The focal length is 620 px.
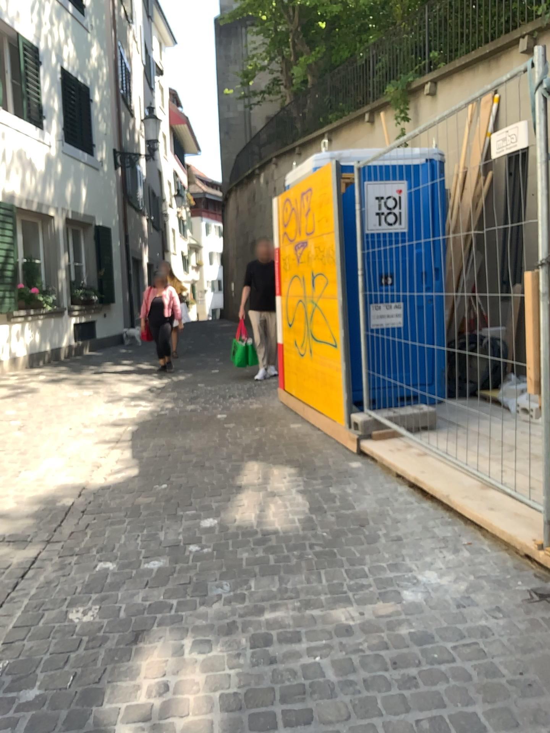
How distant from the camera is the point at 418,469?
3746 millimetres

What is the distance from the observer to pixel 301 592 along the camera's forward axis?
259 centimetres

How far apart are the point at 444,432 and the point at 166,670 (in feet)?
9.11

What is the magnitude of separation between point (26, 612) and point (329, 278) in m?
3.23

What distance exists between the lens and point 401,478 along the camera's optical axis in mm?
3908

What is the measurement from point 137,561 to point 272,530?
71cm

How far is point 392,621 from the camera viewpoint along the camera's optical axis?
7.66 ft

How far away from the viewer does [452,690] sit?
1.94 meters

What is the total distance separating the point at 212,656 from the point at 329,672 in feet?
1.40

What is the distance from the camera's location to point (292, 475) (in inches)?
163

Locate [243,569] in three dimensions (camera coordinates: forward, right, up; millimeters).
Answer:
(2834, -150, -942)

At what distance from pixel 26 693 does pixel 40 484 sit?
2298 millimetres

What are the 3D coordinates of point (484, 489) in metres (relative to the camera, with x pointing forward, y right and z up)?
(3.21, 1.08, -0.65)

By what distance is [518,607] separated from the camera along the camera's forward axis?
94.3 inches

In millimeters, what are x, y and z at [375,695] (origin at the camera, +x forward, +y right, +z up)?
(1933, 310, -1036)

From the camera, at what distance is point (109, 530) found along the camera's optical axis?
3383 mm

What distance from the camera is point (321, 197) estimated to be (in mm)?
4750
